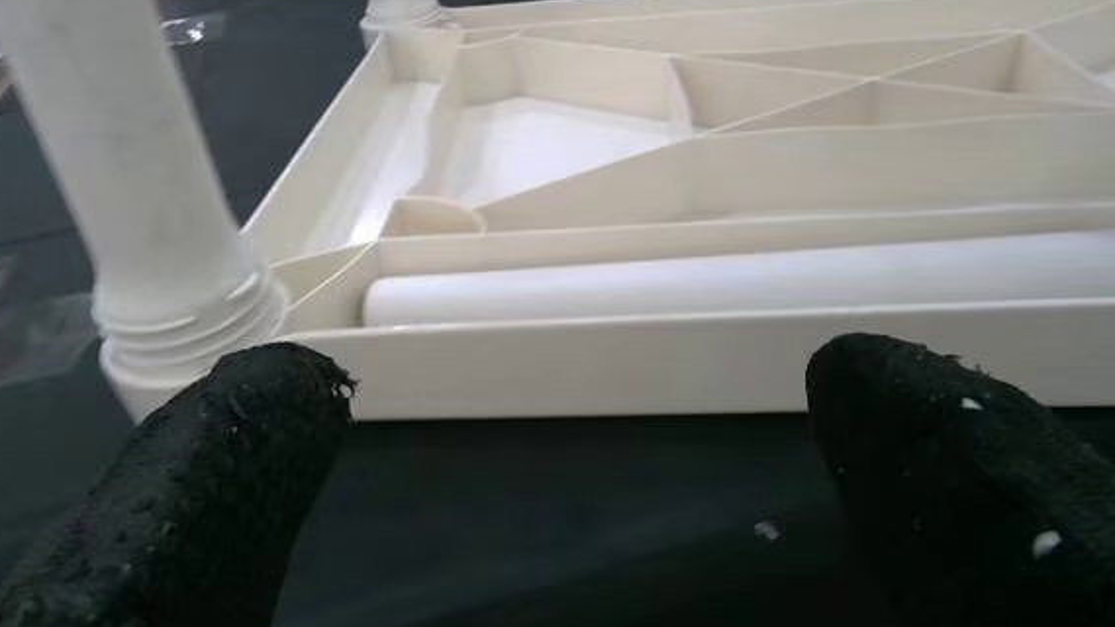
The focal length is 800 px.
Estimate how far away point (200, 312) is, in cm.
20.8
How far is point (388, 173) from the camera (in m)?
0.364
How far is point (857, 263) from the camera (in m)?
0.224
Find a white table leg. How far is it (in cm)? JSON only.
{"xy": [183, 292], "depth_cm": 20.6}
